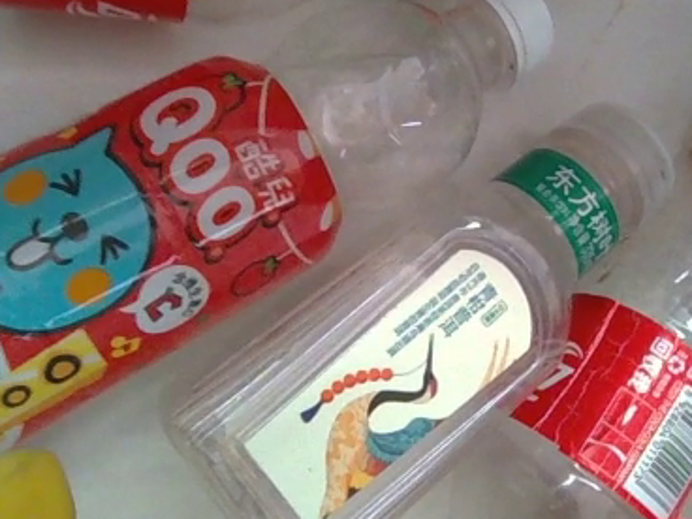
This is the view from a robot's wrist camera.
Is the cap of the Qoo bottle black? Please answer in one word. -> No
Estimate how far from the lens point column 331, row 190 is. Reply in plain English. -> Point column 331, row 190 has a depth from the camera of 181 mm.
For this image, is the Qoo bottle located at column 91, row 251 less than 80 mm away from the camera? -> no
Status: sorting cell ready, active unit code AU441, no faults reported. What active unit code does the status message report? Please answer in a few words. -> AU441
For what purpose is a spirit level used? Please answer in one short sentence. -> A spirit level is used to check whether a surface is horizontal or vertical.
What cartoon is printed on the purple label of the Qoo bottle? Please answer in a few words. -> The label is red, with a blue cartoon face.
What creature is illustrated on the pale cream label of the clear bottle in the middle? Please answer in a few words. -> A long-beaked, crane-like bird
